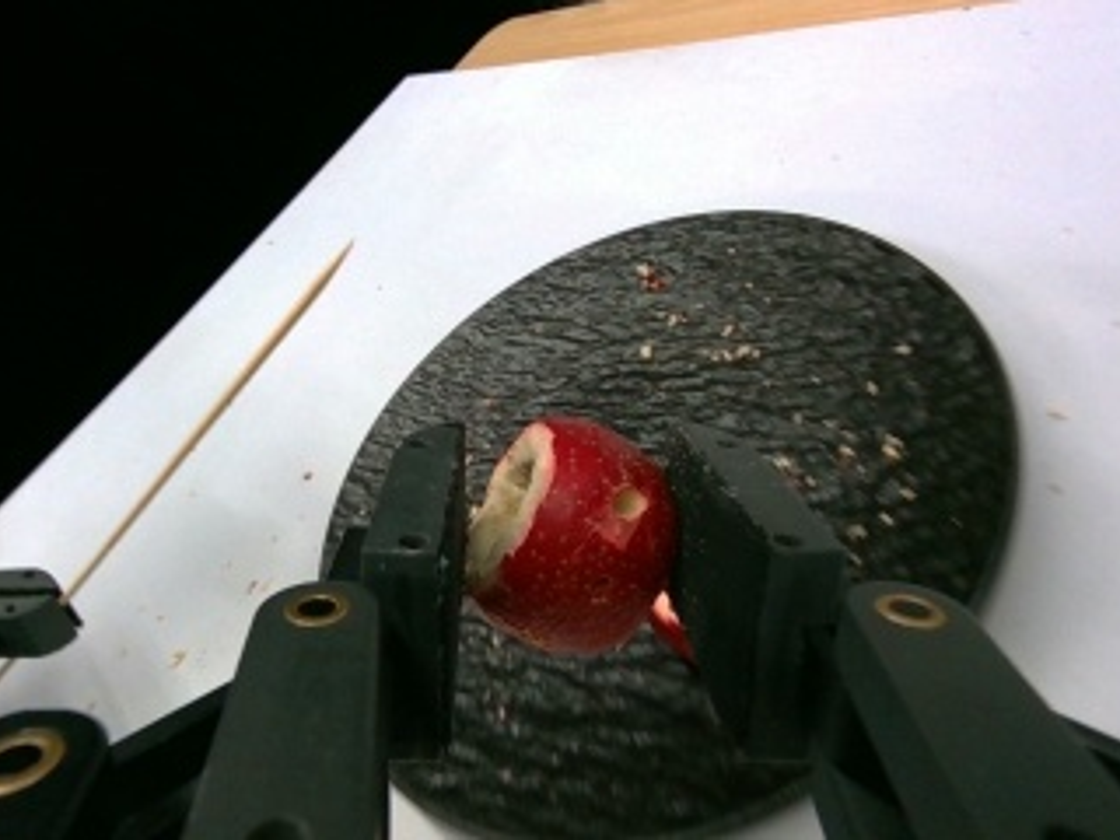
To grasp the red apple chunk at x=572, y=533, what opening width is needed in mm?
25 millimeters

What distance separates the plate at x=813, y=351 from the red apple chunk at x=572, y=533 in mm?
159 millimeters

